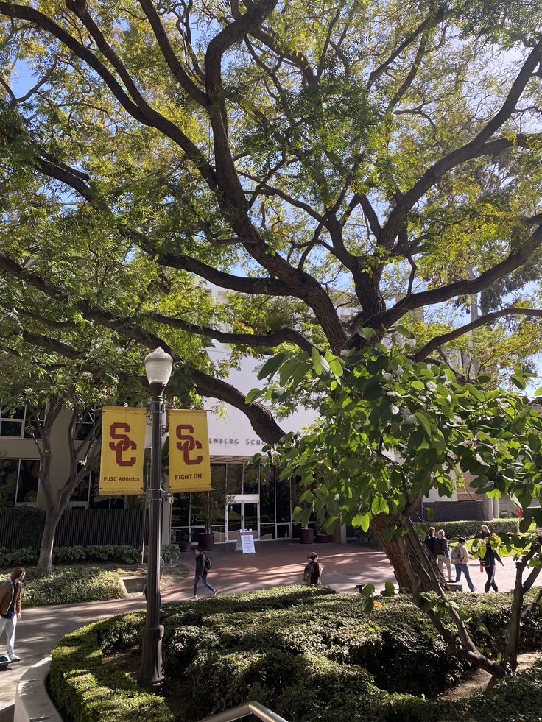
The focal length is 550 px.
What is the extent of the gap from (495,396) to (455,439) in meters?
0.55

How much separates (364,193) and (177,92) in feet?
13.6

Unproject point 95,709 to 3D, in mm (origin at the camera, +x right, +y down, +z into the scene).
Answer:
(-1707, 3392, 5391)

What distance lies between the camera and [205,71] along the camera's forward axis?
900 cm

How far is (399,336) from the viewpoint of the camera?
18.6 m

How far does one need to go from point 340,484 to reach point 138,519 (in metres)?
20.0

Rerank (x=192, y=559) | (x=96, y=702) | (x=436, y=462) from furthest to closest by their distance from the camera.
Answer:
(x=192, y=559)
(x=96, y=702)
(x=436, y=462)

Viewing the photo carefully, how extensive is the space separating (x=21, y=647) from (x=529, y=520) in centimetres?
1029

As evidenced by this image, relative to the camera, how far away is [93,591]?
15.1 metres

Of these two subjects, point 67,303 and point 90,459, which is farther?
point 90,459

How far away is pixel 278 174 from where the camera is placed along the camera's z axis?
11.2 metres

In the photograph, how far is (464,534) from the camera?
1094 inches

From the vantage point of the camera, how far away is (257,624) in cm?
718

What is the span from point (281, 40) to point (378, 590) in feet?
42.7

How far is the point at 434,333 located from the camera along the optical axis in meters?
13.9

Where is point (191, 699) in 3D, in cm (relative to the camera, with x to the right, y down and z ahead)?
(-89, 376, 615)

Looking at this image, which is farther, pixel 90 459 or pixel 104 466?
pixel 90 459

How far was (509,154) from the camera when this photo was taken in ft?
37.3

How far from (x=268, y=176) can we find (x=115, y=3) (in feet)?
14.0

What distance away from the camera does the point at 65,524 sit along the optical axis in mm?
21641

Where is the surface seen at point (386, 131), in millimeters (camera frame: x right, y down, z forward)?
(2029, -4019, 9703)

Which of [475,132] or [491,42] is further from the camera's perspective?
[475,132]

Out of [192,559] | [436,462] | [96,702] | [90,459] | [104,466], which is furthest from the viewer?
[192,559]
